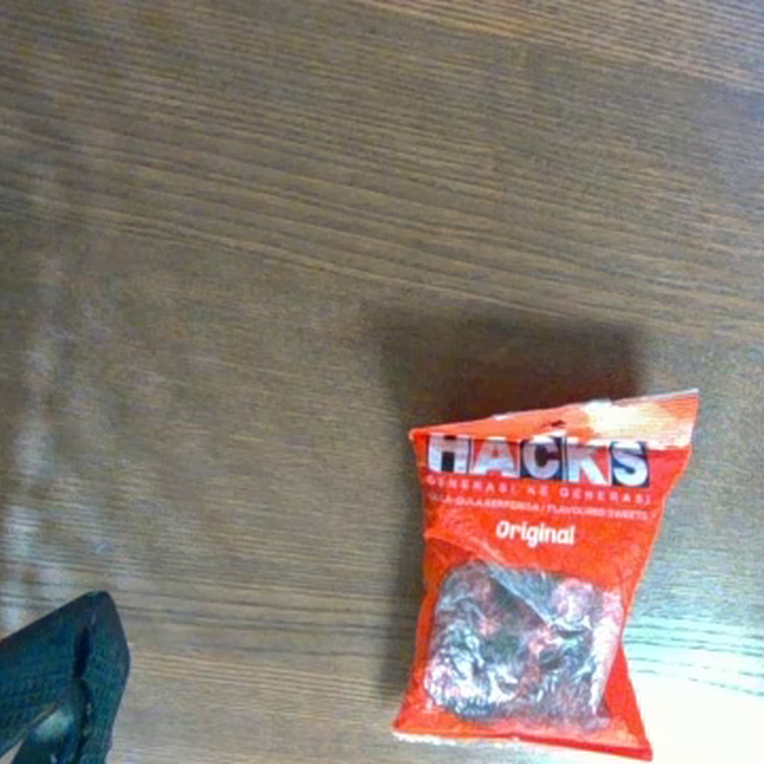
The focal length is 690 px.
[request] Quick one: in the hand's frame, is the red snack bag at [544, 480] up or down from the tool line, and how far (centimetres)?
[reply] 8.2 centimetres down
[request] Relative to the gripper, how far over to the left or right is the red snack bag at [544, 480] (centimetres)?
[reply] 3.0 centimetres to the right
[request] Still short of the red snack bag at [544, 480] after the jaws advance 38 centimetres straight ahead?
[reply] no
